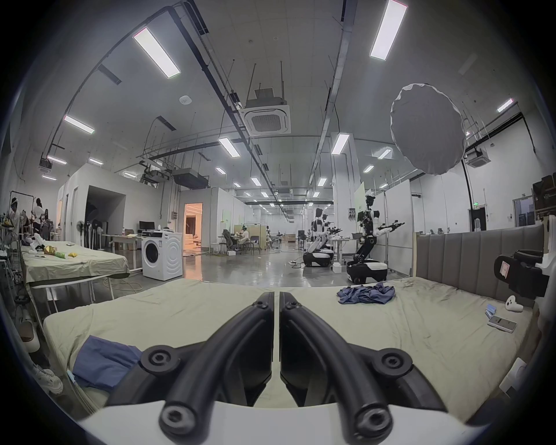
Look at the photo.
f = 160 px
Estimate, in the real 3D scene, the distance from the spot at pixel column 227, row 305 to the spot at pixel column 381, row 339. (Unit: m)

0.71

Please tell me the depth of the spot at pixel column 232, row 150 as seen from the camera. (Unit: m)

4.74

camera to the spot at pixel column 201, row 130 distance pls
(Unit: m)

5.81

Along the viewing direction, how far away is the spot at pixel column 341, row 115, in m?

5.05

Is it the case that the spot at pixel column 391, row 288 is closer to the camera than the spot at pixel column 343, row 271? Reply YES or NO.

YES

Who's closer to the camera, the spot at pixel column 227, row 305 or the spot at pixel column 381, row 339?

spot at pixel column 381, row 339

